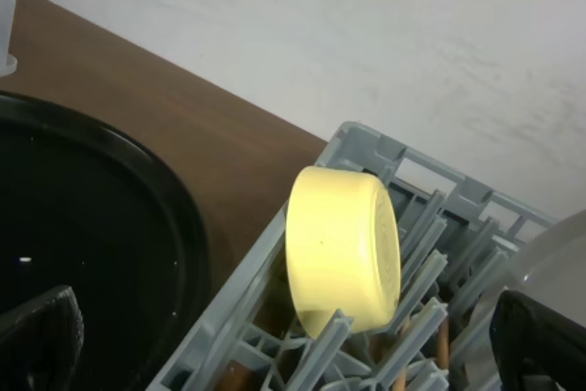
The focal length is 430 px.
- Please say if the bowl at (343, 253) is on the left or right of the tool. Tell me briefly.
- The bowl is positioned to the gripper's right.
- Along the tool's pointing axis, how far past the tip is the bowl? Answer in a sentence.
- The gripper's remaining advance to be level with the bowl is 125 millimeters.
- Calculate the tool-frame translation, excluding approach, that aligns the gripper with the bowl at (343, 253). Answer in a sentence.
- Move the gripper 35 millimeters to the right and 80 millimeters down.
